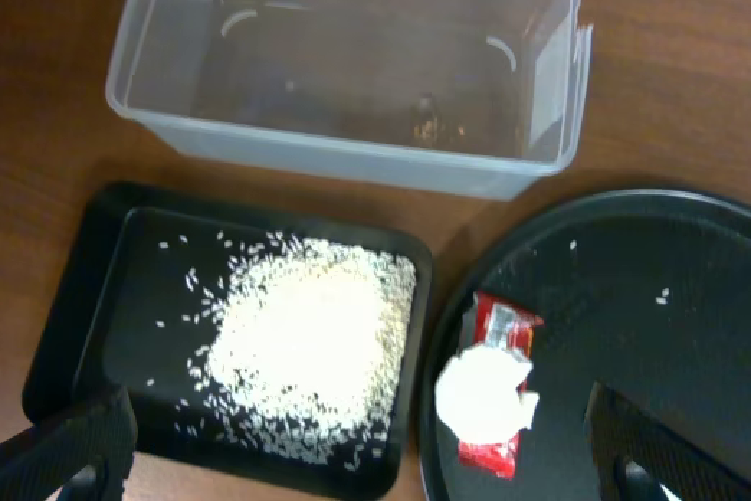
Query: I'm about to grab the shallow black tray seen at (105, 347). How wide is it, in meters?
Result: 0.272 meters
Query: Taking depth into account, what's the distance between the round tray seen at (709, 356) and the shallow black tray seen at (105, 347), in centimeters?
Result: 47.3 centimeters
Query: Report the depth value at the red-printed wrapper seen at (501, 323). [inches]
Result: 13.0 inches
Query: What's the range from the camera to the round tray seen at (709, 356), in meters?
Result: 0.355 meters
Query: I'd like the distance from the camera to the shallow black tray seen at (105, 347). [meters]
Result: 0.372 meters
